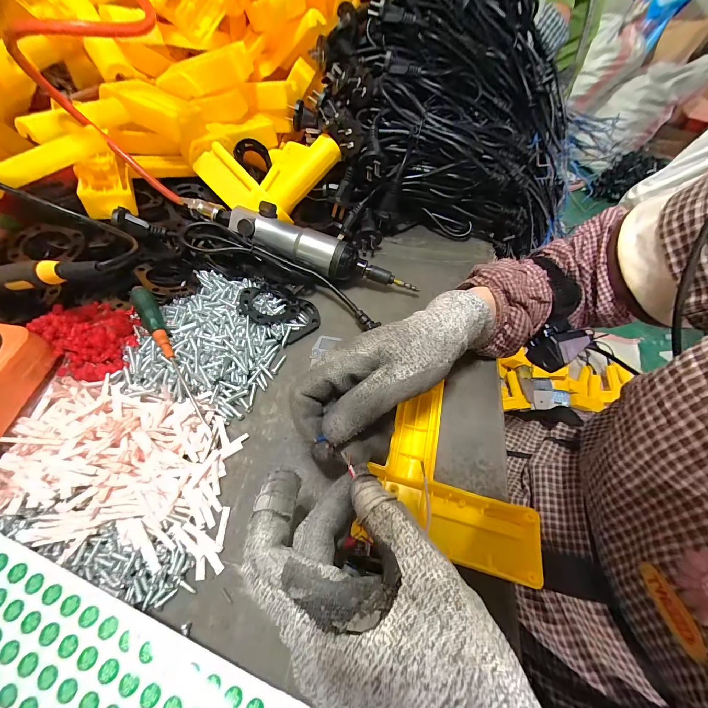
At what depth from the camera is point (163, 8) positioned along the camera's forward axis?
0.366 metres

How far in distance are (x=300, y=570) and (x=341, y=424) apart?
7.9 centimetres

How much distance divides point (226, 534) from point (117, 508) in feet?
0.244

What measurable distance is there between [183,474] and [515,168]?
19.18 inches

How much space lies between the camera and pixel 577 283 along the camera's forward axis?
0.296 meters

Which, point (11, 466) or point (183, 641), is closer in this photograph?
point (183, 641)

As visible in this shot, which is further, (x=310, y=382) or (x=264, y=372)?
(x=264, y=372)

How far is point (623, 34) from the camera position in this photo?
1516 millimetres

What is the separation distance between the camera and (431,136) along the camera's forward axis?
350 millimetres

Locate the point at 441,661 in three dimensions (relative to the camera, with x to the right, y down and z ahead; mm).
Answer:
(30, 107, 106)

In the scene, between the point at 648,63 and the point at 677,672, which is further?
the point at 648,63

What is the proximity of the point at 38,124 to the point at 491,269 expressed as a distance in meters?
0.441

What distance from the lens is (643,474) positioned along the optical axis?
0.711 feet

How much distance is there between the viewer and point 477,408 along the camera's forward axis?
0.891 ft

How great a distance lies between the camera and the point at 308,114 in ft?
1.248

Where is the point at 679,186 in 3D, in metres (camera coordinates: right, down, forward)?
(1.149, -0.592, 1.078)

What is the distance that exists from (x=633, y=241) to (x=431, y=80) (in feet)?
1.019

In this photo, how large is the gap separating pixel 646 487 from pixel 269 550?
259 mm

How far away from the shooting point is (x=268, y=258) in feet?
1.032

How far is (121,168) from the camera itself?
33.9 cm

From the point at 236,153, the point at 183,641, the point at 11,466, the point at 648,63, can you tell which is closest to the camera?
the point at 183,641

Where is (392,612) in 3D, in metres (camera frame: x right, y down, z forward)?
(0.015, 0.099, 0.117)

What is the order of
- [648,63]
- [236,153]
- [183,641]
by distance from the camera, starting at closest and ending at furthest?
[183,641]
[236,153]
[648,63]
